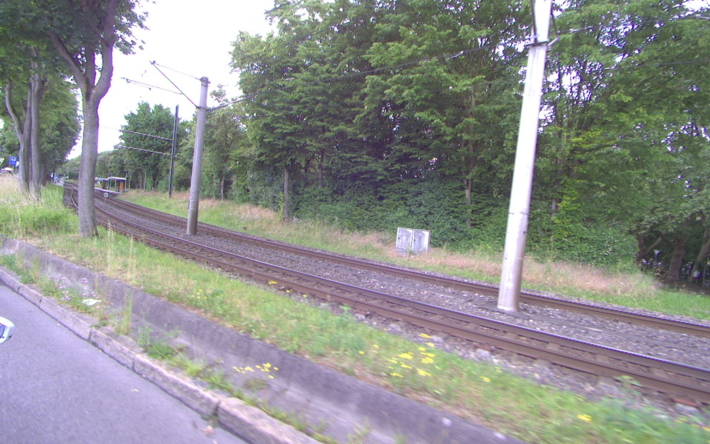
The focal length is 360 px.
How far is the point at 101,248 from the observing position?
285 inches

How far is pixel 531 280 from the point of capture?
40.8 ft

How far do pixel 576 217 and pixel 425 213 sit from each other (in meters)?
6.69

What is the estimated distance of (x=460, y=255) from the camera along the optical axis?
682 inches

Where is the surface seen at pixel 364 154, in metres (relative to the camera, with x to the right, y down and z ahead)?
(0.40, -3.94, 19.25)

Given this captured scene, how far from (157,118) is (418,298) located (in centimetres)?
5450

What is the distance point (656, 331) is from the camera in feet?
23.0

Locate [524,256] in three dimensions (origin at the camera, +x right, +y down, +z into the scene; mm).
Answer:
(3563, 511, 7738)

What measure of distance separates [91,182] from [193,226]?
862cm

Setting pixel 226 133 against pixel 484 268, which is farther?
pixel 226 133

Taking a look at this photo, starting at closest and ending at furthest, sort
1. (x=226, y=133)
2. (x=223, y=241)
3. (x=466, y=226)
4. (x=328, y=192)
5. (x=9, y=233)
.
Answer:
(x=9, y=233) < (x=223, y=241) < (x=466, y=226) < (x=328, y=192) < (x=226, y=133)

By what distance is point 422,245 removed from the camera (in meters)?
16.7

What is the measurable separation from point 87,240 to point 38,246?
1030 mm

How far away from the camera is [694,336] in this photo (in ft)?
22.3

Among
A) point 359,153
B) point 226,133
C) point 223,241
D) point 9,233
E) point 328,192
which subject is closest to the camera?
point 9,233

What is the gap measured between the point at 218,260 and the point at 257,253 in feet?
5.88

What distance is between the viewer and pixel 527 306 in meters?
8.41

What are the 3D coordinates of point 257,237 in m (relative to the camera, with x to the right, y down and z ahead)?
(-5.42, 0.30, 19.88)

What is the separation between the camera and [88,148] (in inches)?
312

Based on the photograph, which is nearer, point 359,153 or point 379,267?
point 379,267

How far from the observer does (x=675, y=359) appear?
5694 mm

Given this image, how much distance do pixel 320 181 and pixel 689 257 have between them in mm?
48558

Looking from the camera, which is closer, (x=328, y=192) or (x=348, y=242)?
(x=348, y=242)
